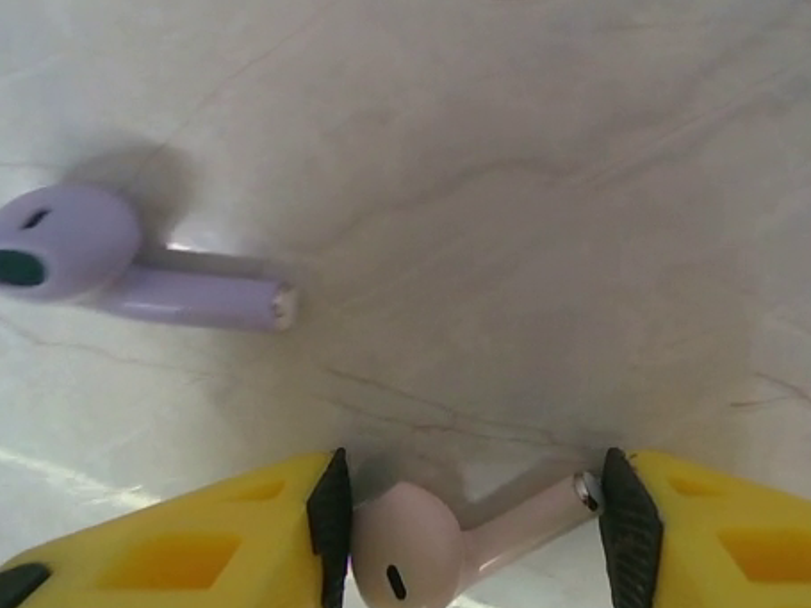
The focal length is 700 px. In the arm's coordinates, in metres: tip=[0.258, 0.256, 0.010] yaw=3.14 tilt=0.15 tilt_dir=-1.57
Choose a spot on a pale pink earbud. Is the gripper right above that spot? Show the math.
Pale pink earbud: at (410, 557)
Spot straight below the gripper: (476, 487)
Error right in the picture: about -0.009 m
Error up in the picture: about -0.004 m
Picture right, in the arm's axes = (cos(yaw), sin(yaw)) = (cos(3.14), sin(3.14)) = (-1.000, 0.002)
Picture up, in the arm's axes = (-sin(yaw), cos(yaw)) = (-0.002, -1.000)
Move = error right * picture right + error up * picture up = -0.009 * (-1.000, 0.002) + (-0.004) * (-0.002, -1.000) = (0.009, 0.004) m
New position = tip + move = (0.258, 0.256) + (0.009, 0.004) = (0.267, 0.260) m
Length of the move = sqrt(0.009^2 + 0.004^2) = 0.010 m
Lined up (within 0.02 m)? 0.010 < 0.02, so yes
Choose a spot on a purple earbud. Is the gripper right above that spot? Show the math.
Purple earbud: at (82, 254)
Spot straight below the gripper: (476, 487)
Error right in the picture: about -0.040 m
Error up in the picture: about 0.038 m
Picture right, in the arm's axes = (cos(yaw), sin(yaw)) = (cos(3.14), sin(3.14)) = (-1.000, 0.002)
Picture up, in the arm's axes = (-sin(yaw), cos(yaw)) = (-0.002, -1.000)
Move = error right * picture right + error up * picture up = -0.040 * (-1.000, 0.002) + 0.038 * (-0.002, -1.000) = (0.040, -0.038) m
New position = tip + move = (0.258, 0.256) + (0.040, -0.038) = (0.298, 0.218) m
Length of the move = sqrt(0.040^2 + (-0.038)^2) = 0.055 m
Lined up (within 0.02 m)? 0.055 >= 0.02, so no
